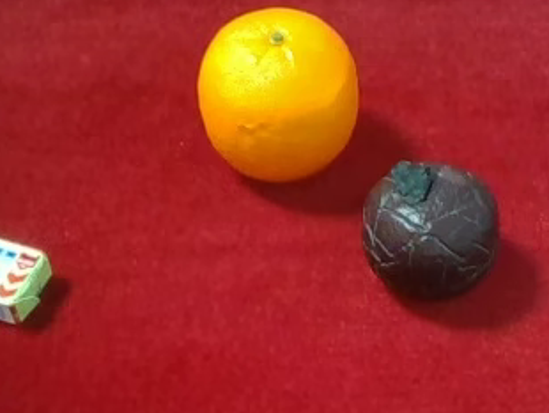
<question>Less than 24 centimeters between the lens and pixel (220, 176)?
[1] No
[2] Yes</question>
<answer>1</answer>
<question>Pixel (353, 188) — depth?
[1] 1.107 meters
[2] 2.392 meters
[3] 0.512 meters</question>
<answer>3</answer>
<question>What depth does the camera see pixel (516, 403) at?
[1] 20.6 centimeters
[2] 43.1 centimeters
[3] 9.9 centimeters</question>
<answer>2</answer>
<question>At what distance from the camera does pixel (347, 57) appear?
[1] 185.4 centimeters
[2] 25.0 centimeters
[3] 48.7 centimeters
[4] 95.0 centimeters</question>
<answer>3</answer>
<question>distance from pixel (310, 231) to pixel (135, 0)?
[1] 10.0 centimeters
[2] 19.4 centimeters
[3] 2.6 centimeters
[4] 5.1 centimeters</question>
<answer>2</answer>
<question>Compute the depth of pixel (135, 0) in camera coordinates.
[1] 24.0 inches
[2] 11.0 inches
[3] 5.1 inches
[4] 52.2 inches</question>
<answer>1</answer>
